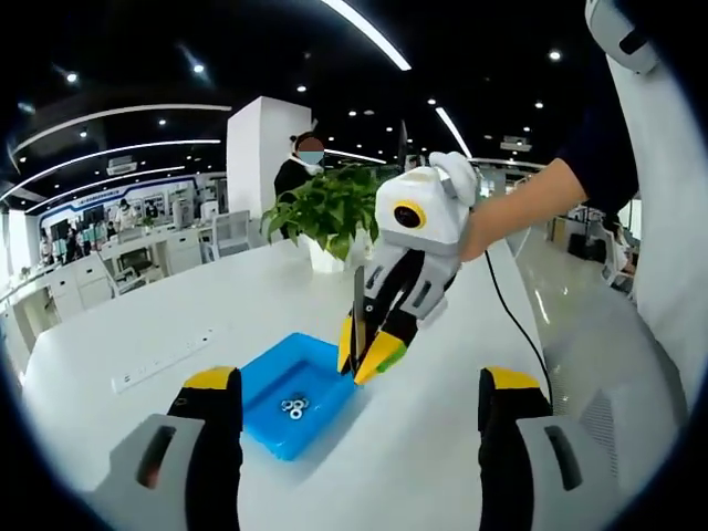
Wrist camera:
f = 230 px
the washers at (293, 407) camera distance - 0.25 m.
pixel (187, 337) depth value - 0.37 m.
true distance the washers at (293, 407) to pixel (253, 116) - 3.50 m.
